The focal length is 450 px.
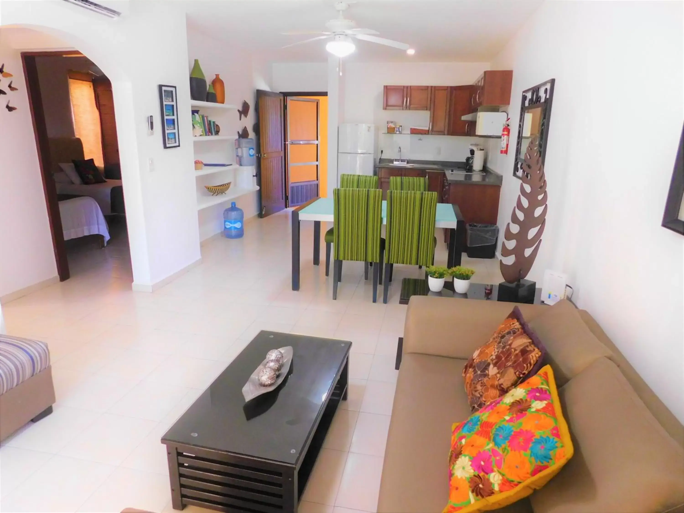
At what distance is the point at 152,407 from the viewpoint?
7.77 feet

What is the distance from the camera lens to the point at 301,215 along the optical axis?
3.78m

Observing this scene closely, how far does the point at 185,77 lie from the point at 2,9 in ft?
5.97

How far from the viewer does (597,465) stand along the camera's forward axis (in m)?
1.12

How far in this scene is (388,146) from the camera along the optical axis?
737 cm

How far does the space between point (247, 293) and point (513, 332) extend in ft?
8.75

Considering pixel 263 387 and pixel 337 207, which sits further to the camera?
pixel 337 207

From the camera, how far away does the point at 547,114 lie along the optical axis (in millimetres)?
3414

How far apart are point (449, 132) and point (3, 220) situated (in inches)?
224

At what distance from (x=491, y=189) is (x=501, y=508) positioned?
172 inches

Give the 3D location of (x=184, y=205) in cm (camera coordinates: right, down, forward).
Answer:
(-153, -50, 434)

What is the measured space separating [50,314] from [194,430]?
2445mm

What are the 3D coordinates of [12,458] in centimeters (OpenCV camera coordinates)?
(-148, 91, 200)

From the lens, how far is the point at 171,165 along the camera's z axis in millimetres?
4066

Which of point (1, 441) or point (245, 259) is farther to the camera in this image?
point (245, 259)

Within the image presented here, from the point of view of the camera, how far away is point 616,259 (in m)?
2.05

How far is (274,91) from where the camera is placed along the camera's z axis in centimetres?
739

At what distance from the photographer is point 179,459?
1.66 m

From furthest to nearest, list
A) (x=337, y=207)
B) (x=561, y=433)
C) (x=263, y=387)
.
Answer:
1. (x=337, y=207)
2. (x=263, y=387)
3. (x=561, y=433)

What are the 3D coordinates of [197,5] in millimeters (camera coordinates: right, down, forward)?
(-1250, -2170, 3869)

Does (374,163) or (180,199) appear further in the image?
(374,163)

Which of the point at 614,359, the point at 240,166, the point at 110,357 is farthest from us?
the point at 240,166

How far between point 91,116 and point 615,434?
762 cm
